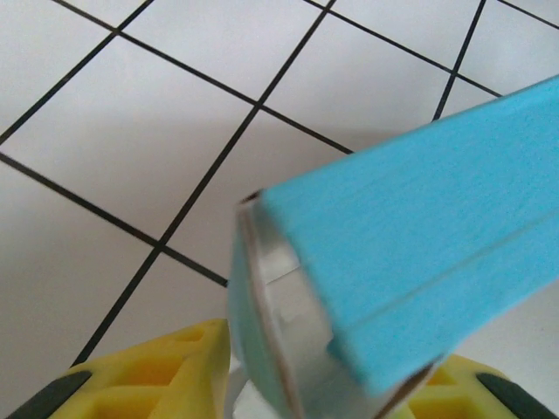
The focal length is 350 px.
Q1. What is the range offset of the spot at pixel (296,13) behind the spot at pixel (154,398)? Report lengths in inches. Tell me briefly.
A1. 7.1 inches, approximately.

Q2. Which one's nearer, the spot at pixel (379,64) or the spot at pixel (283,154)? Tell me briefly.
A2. It's the spot at pixel (283,154).

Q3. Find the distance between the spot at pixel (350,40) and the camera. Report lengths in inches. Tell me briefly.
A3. 9.3 inches.

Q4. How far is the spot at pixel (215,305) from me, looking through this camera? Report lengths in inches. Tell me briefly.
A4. The camera is 6.3 inches from the spot at pixel (215,305).

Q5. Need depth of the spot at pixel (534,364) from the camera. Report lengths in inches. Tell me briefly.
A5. Estimated at 6.7 inches.

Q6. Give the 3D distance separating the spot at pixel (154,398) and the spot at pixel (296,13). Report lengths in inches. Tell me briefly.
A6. It's about 9.8 inches.

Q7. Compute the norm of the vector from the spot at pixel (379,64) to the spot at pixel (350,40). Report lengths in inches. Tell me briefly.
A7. Close to 1.0 inches.

